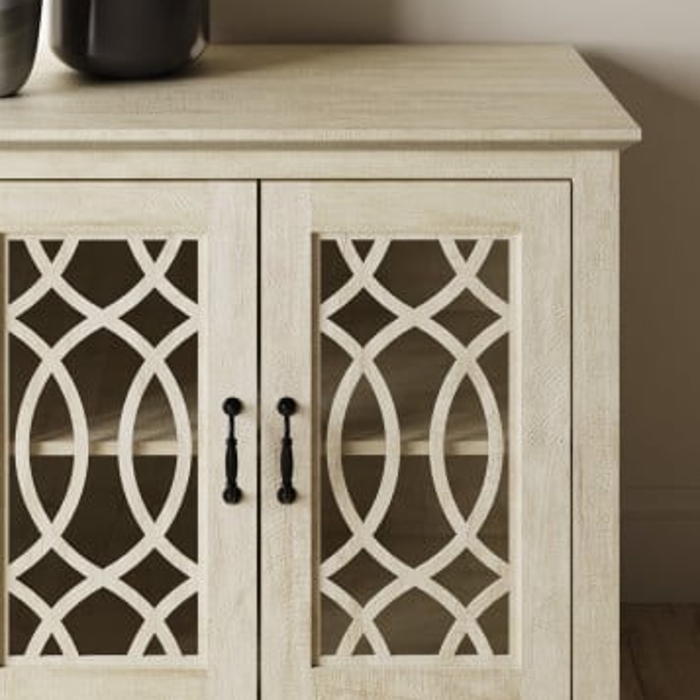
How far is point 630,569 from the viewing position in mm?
3040

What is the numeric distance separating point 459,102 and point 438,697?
2.40ft

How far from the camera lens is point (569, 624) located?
239 centimetres

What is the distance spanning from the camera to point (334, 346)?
2336 mm

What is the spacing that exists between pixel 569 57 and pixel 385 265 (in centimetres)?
56

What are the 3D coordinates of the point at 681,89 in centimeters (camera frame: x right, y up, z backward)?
(49, 39, -287)

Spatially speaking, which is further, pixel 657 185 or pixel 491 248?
pixel 657 185

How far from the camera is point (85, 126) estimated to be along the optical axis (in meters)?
2.23

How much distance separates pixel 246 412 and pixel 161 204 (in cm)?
27

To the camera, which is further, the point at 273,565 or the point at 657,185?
the point at 657,185

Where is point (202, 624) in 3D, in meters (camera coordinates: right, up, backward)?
(-0.18, -0.34, -2.37)

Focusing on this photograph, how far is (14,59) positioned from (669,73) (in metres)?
1.02

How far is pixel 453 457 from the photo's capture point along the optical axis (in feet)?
7.76

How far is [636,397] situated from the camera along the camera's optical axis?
2.98 metres

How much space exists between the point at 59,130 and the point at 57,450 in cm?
39

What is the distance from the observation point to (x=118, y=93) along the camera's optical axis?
2.42m

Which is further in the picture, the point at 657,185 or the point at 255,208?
the point at 657,185

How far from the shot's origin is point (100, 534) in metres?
2.35

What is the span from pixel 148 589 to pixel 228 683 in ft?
0.50

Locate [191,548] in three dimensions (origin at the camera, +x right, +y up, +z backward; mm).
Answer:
(-194, -242, -2362)

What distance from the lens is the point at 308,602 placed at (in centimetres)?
237
